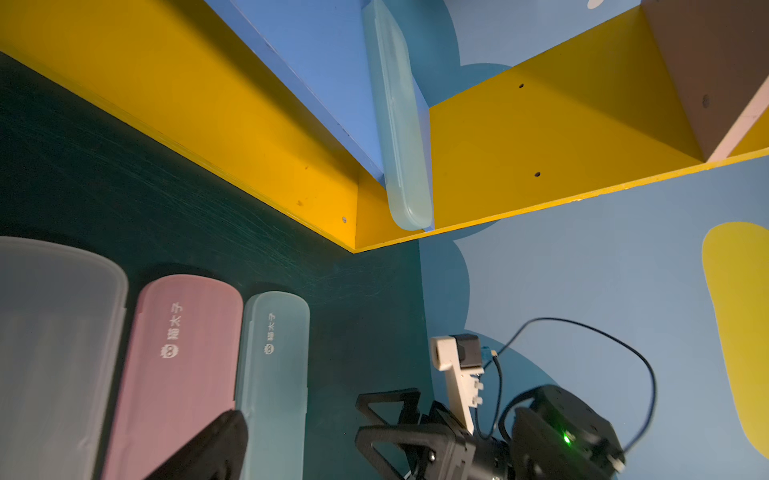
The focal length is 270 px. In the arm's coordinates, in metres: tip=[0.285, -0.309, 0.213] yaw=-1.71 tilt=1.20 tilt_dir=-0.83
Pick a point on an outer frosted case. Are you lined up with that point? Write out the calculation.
Outer frosted case: pixel (62, 287)
Where the gripper would land if it went straight down: (150, 388)
Offset right in the image ≈ -0.056 m
Offset up in the image ≈ 0.057 m
Image right, in the arm's axes = (cos(yaw), sin(yaw)) = (cos(-1.71), sin(-1.71)) = (-0.139, -0.990)
Image up, in the arm's axes = (-sin(yaw), cos(yaw)) = (0.990, -0.139)
Move = offset right × image right + offset up × image up = -0.056 × (-0.139, -0.990) + 0.057 × (0.990, -0.139) = (0.064, 0.048) m
Target = tip + move = (0.285, -0.309) + (0.064, 0.048) = (0.349, -0.261) m
Length of the move = √(0.064² + 0.048²) = 0.080 m
Lined up (within 0.02 m)? 0.080 ≥ 0.02, so no
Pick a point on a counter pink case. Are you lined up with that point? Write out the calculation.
Counter pink case: pixel (177, 389)
Where the gripper would land if it went straight down: (150, 388)
Offset right in the image ≈ 0.017 m
Offset up in the image ≈ -0.002 m
Image right, in the arm's axes = (cos(yaw), sin(yaw)) = (cos(-1.71), sin(-1.71)) = (-0.139, -0.990)
Image up, in the arm's axes = (-sin(yaw), cos(yaw)) = (0.990, -0.139)
Move = offset right × image right + offset up × image up = 0.017 × (-0.139, -0.990) + (-0.002) × (0.990, -0.139) = (-0.004, -0.017) m
Target = tip + move = (0.285, -0.309) + (-0.004, -0.017) = (0.281, -0.326) m
Length of the move = √((-0.004)² + (-0.017)²) = 0.017 m
Lined up (within 0.02 m)? 0.017 < 0.02, so yes
